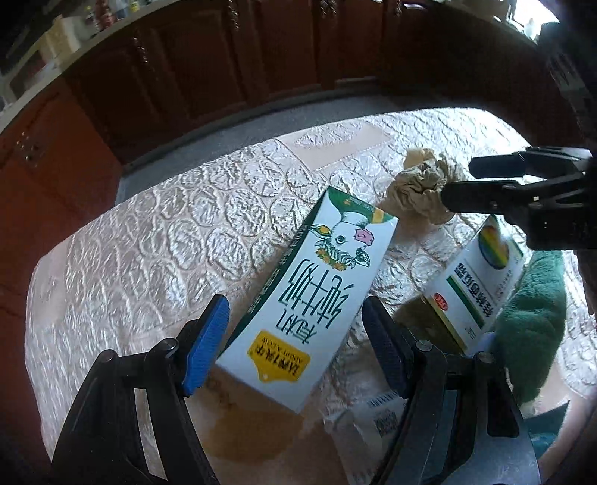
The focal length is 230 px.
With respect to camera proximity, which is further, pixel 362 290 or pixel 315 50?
pixel 315 50

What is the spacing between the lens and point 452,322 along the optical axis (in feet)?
0.328

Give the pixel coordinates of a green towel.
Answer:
(534,328)

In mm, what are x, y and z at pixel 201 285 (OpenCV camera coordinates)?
(-64, 28, 147)

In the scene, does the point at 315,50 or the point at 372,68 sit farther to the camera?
the point at 372,68

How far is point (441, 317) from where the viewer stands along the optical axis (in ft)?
0.335

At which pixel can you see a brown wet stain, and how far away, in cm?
[254, 433], 10.4 cm

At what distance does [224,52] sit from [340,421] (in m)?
1.135

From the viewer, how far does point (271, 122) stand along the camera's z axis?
104.4 centimetres

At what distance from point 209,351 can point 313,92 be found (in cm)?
129.7

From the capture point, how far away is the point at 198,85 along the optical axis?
2.556 feet

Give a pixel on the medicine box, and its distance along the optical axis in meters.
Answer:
[481,284], 0.106 meters

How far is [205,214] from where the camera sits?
0.171 metres

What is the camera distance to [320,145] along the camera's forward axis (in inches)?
7.83

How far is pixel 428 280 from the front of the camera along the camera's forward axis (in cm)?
13.8

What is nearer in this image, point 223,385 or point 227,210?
point 223,385

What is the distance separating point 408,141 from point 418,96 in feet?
4.839

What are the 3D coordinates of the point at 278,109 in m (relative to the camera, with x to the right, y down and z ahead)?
(-0.087, -0.717, 1.074)

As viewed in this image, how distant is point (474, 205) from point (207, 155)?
42.21 inches

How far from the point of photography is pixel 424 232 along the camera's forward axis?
0.154 meters
